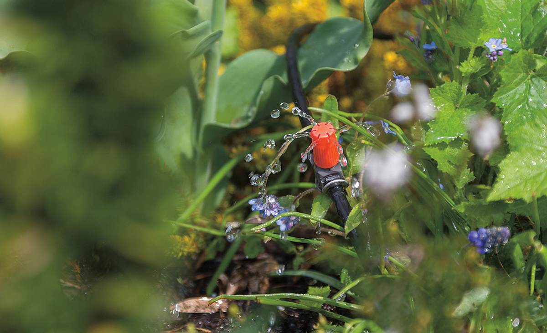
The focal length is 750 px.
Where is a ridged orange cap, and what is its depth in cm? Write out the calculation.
Position in the image: (324, 145)
Edges: (321, 122), (328, 168)
Apparent size = sqrt((328 - 321)**2 + (168 - 122)**2) = 47 px
True size ~ 2.3 cm
Depth = focal length * true size / apparent size = 750 * 2.3 / 47 = 36.7 cm
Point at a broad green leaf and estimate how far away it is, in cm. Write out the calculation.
Position in the image: (451, 113)
Edges: (436, 142), (460, 87)
Apparent size = sqrt((460 - 436)**2 + (142 - 87)**2) = 60 px
True size ~ 3.0 cm
Depth = focal length * true size / apparent size = 750 * 3.0 / 60 = 37.5 cm
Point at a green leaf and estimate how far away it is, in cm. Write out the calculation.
Position in the image: (270, 71)
Edges: (204, 129), (369, 26)
Apparent size = sqrt((369 - 204)**2 + (129 - 26)**2) = 195 px
True size ~ 12.8 cm
Depth = focal length * true size / apparent size = 750 * 12.8 / 195 = 49.2 cm
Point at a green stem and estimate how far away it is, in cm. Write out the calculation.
Position in the image: (291, 297)
Edges: (210, 300), (362, 306)
Apparent size = sqrt((362 - 210)**2 + (306 - 300)**2) = 152 px
True size ~ 7.2 cm
Depth = focal length * true size / apparent size = 750 * 7.2 / 152 = 35.5 cm
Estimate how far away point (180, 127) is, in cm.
47.8
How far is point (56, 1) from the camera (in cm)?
29.7
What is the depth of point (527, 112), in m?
0.362
